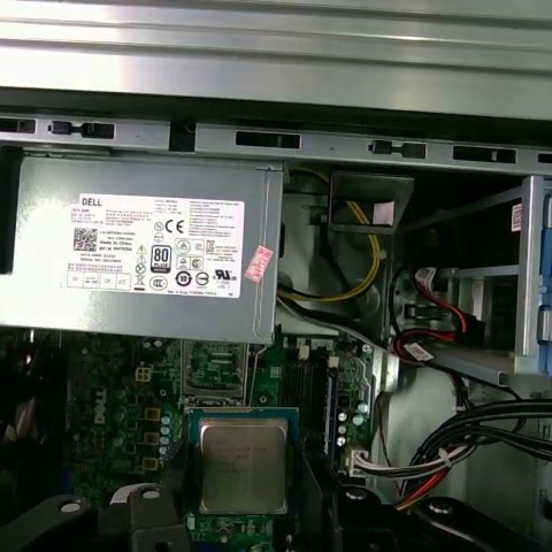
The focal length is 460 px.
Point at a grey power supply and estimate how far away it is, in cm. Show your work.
Location: (135, 244)
Opposite edges: (15, 235), (276, 254)
Size in the image = √((276 - 15)² + (254 - 235)²) = 262 px
True size ≈ 11.6 cm
Distance from the camera = focal length · true size / size in the image = 460 · 11.6 / 262 = 20.4 cm
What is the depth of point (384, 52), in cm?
36.2
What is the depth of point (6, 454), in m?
0.23
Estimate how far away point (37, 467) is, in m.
0.25
